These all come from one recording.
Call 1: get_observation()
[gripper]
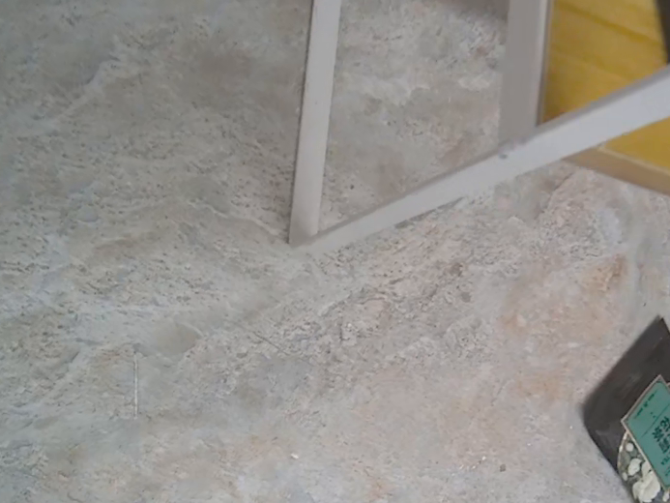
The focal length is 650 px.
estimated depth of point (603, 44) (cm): 13.7
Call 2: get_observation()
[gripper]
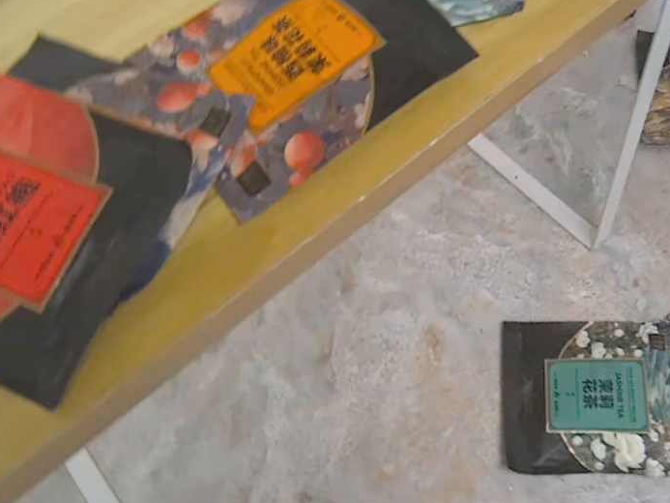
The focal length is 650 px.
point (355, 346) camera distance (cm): 34.1
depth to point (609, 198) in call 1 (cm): 33.3
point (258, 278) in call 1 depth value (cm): 26.9
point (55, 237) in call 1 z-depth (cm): 24.8
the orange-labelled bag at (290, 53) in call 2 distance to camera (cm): 21.3
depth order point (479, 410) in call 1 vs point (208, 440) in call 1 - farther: point (479, 410) in call 1
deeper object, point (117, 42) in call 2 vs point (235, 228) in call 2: point (117, 42) in call 2
